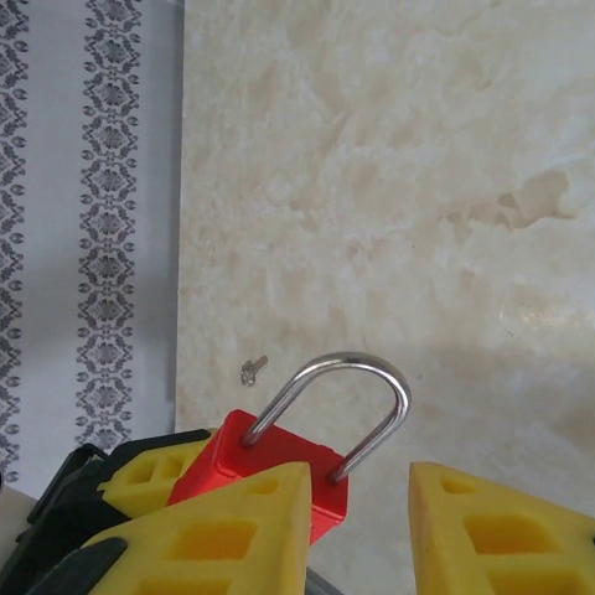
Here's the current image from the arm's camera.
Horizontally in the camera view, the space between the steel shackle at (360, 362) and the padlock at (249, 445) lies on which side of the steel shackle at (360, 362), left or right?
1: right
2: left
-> 2
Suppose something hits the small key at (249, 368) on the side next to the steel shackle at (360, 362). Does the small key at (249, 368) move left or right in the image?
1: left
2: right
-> 1
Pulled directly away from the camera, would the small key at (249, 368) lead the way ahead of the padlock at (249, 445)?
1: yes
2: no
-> 1
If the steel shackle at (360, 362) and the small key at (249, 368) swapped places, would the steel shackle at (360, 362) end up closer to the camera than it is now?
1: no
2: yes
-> 1
